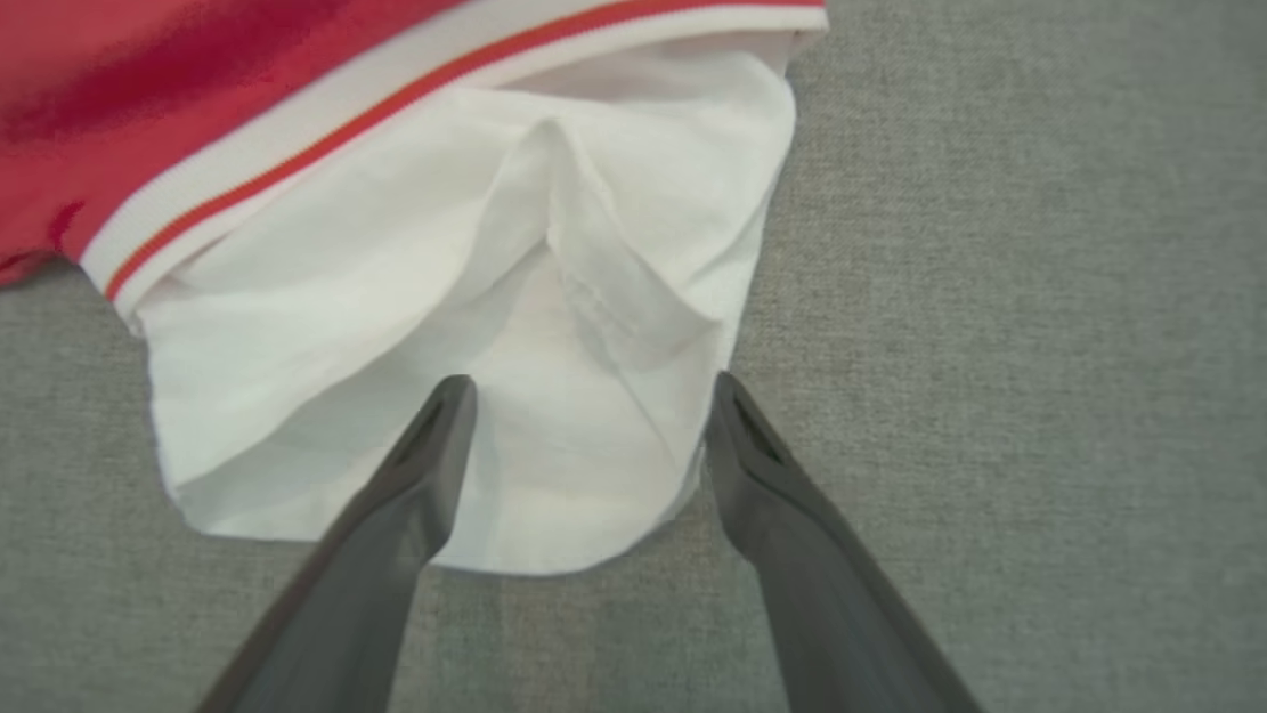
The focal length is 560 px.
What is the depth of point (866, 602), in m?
0.062
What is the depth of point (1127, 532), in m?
0.105
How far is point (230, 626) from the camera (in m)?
0.112
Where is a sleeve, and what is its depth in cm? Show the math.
Location: (406, 280)
Endpoints: (158, 449), (776, 174)
Apparent size = √((776 - 158)² + (449 - 174)²) = 676 px
Actual size ≈ 12.1 cm
Distance from the camera = focal length × actual size / apparent size = 560 × 12.1 / 676 = 10.0 cm
